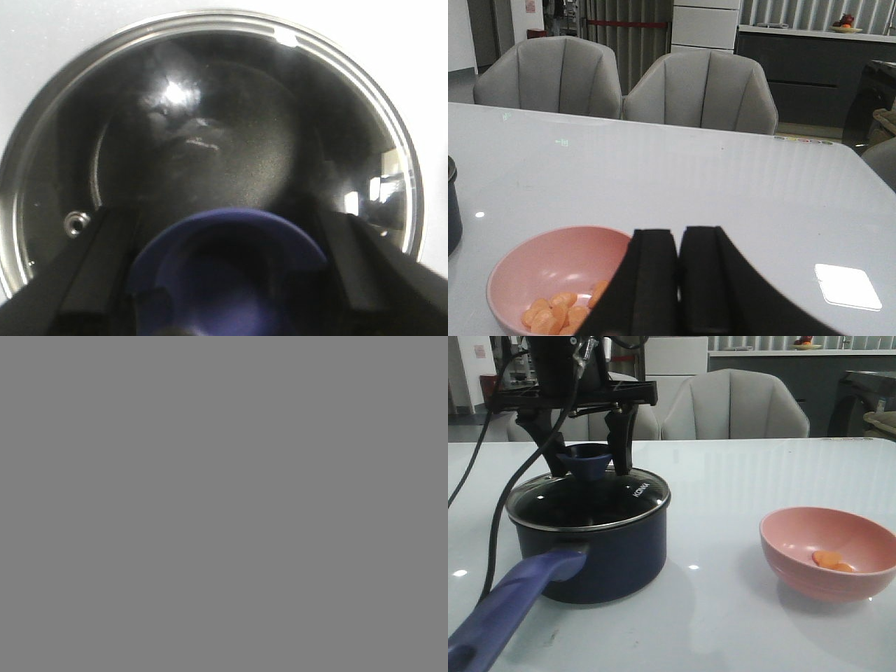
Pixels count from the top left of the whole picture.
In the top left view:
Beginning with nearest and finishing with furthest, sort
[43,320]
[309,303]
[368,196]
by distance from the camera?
[43,320], [309,303], [368,196]

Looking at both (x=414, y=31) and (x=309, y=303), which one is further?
(x=414, y=31)

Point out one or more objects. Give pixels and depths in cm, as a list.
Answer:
- lid (210, 125): 21.8 cm
- knob (227, 276): 11.0 cm

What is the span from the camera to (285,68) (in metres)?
0.20

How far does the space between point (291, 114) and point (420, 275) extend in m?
0.15

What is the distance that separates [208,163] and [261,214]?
0.427ft

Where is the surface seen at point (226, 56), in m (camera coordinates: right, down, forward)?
(0.001, -0.064, 0.205)

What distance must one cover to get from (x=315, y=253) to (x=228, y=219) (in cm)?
2.4

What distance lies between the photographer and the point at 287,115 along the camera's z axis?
21.9cm

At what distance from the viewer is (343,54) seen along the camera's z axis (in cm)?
13.3

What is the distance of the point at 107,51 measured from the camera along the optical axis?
4.99 inches

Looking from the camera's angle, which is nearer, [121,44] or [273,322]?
[273,322]

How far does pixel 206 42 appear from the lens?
0.13m

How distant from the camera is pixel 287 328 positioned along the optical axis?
10.2 centimetres

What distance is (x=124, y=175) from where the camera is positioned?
8.69 inches

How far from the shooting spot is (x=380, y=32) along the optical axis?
8.69 inches

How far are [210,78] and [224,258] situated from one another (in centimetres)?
12.9

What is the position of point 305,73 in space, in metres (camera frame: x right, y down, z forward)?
(0.044, -0.051, 0.194)
